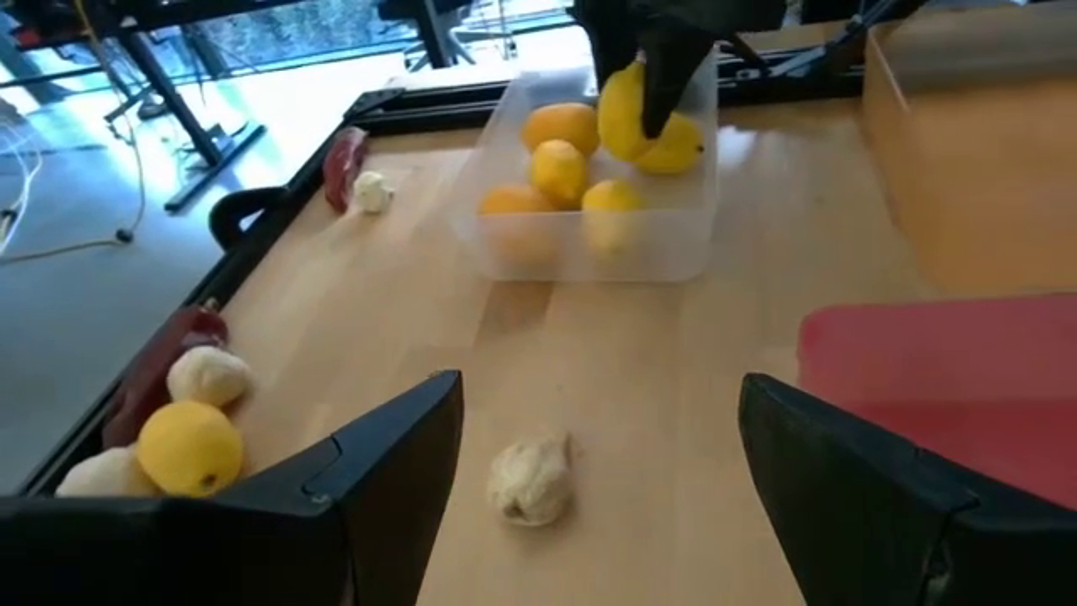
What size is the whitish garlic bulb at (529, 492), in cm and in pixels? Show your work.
Actual size ~ 3.9 cm
Endpoints: (528, 441), (531, 525)
Size in the image = sqrt((531 - 528)**2 + (525 - 441)**2) = 84 px
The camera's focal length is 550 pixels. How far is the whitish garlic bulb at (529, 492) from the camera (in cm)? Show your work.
Depth = focal length * actual size / size in the image = 550 * 3.9 / 84 = 25.5 cm
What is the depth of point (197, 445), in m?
0.310
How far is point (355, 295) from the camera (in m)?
0.437
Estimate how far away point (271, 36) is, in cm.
338.3
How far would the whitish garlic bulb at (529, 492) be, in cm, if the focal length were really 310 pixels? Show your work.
Depth = focal length * actual size / size in the image = 310 * 3.9 / 84 = 14.4 cm
